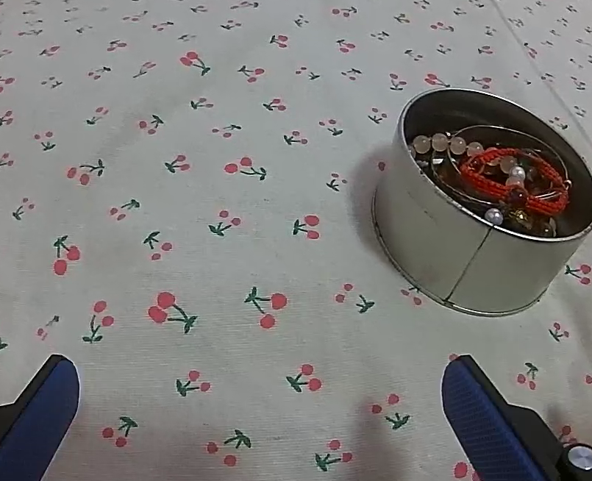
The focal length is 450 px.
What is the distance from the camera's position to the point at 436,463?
0.14 m

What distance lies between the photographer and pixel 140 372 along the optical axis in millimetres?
154

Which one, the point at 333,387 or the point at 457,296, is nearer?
the point at 333,387

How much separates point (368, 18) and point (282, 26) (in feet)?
0.23

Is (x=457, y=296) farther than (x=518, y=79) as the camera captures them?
No

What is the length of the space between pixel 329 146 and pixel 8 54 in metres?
0.22

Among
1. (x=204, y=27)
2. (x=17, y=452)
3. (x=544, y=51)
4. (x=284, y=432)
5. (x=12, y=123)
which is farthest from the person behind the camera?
(x=544, y=51)

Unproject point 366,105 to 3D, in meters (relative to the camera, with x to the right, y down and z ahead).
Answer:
(0.041, -0.077, 0.251)

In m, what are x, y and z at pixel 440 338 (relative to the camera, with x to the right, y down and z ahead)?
(0.057, 0.038, 0.170)

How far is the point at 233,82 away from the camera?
0.25 m

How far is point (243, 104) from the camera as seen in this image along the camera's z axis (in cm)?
23.9

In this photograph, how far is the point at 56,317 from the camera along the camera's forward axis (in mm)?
163

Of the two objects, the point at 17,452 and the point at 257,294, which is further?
the point at 257,294

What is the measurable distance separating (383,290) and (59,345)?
0.13 m

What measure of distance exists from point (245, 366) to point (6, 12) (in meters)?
0.37

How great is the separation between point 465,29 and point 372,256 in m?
0.24

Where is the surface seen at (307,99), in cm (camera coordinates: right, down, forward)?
(0.7, -7.9, 24.7)

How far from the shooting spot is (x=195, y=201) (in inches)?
7.71

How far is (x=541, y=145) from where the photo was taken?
200 millimetres

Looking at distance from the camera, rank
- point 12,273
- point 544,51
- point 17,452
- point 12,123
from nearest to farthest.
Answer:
point 17,452
point 12,273
point 12,123
point 544,51

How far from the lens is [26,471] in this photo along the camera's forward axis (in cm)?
6.6

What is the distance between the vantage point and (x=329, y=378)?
158mm

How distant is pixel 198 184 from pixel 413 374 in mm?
123
